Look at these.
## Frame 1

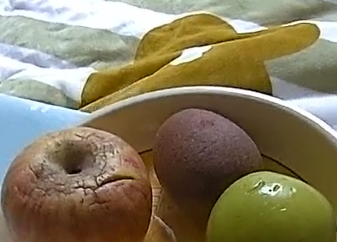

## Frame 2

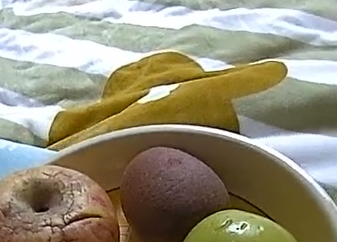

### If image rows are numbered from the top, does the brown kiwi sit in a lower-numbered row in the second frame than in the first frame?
no

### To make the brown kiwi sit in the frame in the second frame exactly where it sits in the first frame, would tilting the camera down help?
yes

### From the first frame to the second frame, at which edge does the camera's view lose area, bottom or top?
bottom

